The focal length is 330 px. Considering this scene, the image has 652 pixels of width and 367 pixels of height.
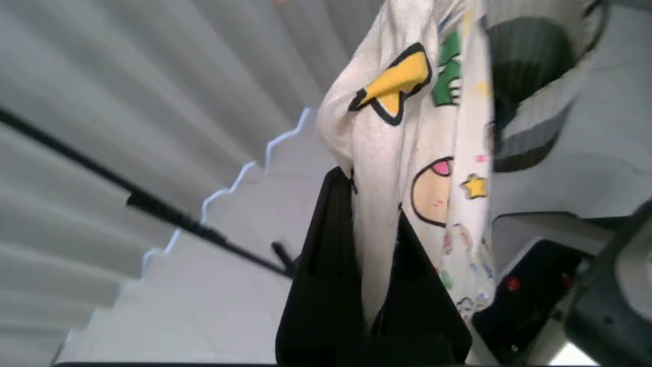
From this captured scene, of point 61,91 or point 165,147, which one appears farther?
point 165,147

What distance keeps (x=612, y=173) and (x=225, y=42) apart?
1322 mm

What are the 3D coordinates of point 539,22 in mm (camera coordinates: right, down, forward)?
(662, -498, 1010)

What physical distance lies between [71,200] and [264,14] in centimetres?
96.7

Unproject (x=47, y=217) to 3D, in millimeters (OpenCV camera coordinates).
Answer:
(-1003, 120, 1187)

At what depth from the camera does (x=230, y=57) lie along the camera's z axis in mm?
1207

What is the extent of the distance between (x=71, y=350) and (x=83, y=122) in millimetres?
1077

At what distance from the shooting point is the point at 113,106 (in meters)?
1.09

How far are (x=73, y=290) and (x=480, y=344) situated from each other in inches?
60.28

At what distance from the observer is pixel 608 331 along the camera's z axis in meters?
0.28

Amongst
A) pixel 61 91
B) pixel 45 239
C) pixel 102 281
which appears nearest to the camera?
pixel 61 91

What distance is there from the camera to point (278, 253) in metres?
1.28

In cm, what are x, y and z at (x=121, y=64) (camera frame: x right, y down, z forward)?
(-63.5, -37.6, 103.0)

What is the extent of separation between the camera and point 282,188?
146.7 cm

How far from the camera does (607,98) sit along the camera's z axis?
43.52 inches

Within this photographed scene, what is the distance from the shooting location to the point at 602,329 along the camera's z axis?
282mm

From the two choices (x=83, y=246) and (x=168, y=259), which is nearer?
(x=83, y=246)

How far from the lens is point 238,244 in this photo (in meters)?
1.42

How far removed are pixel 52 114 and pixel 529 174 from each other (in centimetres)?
152.5

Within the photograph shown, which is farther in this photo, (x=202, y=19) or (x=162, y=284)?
(x=162, y=284)

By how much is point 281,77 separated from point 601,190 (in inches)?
46.71

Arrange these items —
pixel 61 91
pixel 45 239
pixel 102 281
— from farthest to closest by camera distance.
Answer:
1. pixel 102 281
2. pixel 45 239
3. pixel 61 91

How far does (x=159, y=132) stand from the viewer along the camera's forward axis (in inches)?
48.47
